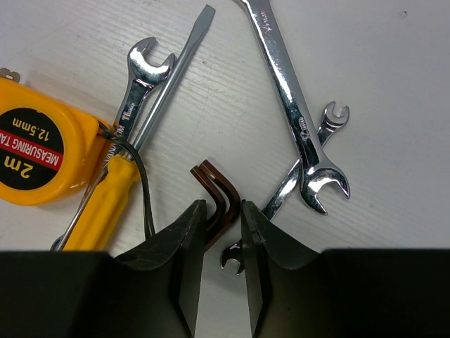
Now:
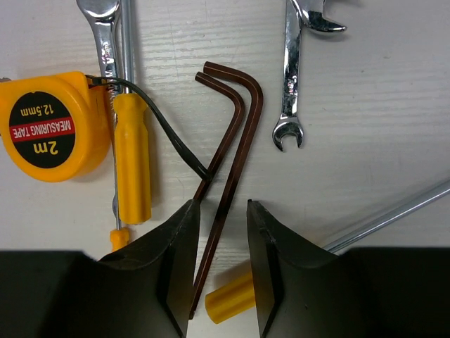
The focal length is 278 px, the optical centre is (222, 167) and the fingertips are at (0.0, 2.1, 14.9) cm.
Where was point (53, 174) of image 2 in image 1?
[10, 195]
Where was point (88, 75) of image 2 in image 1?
[101, 124]
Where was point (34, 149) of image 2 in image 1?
[5, 161]
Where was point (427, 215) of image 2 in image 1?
out of view
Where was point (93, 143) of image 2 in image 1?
[69, 187]
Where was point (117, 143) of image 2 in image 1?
[93, 199]
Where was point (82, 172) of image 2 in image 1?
[41, 206]
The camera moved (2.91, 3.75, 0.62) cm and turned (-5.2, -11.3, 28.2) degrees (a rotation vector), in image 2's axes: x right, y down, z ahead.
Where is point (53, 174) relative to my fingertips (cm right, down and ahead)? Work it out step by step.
Match in image 1: (10, 195)
Lens distortion: small
Corrected for the turn = (10, 195) rotated by (5.2, 11.3, -28.2) degrees = (114, 241)
Disparity in y = 241 - 174 = 67 px
Pixels from centre = 241 - 167 = 74 px
Depth = (focal length * move down - pixels from centre * move ahead) / disparity = (278 * 3.75 - 74 * 0.62) / 67 = (1042.5 - 45.88) / 67 = 996.62 / 67 = 14.9 cm
Right of the camera = (x - centre x) * depth / focal length = (53 - 222) * 14.9 / 278 = -9.1 cm
Down from the camera = (y - centre y) * depth / focal length = (174 - 167) * 14.9 / 278 = 0.4 cm
From the fingertips = (right, down, depth) - fingertips = (-9.1, 0.4, 14.9) - (0.0, 2.1, 14.9) = (-9.1, -1.7, 0.0) cm
Would closing now pinch that exact spot? no
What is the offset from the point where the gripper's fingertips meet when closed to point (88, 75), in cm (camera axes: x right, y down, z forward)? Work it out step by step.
Match in image 1: (101, 124)
Lens distortion: small
Corrected for the turn = (101, 124) rotated by (5.2, 11.3, -28.2) degrees = (148, 149)
Disparity in y = 149 - 75 = 74 px
Pixels from centre = 149 - 167 = -18 px
Depth = (focal length * move down - pixels from centre * move ahead) / disparity = (278 * 3.75 - (-18) * 0.62) / 74 = (1042.5 - (-11.16)) / 74 = 1053.66 / 74 = 14.2 cm
Right of the camera = (x - centre x) * depth / focal length = (88 - 222) * 14.2 / 278 = -6.8 cm
Down from the camera = (y - centre y) * depth / focal length = (75 - 167) * 14.2 / 278 = -4.7 cm
From the fingertips = (right, down, depth) - fingertips = (-6.8, -4.7, 14.2) - (0.0, 2.1, 14.9) = (-6.8, -6.8, -0.7) cm
Would closing now pinch that exact spot? no
